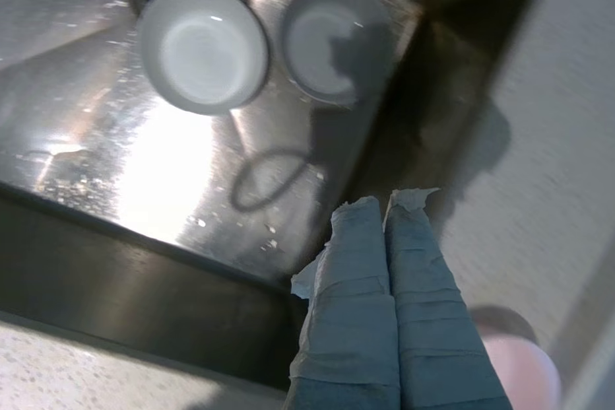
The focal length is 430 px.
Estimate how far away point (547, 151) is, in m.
0.33
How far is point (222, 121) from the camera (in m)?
0.48
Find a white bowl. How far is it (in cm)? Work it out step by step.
Position in the image: (201, 35)
Edge pixels: (141, 57), (267, 57)
Size in the image = 267 - 141 = 126 px
Physical size ≈ 13.1 cm
Depth = focal length * physical size / size in the image = 430 * 13.1 / 126 = 44.7 cm
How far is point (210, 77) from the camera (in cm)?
46.1
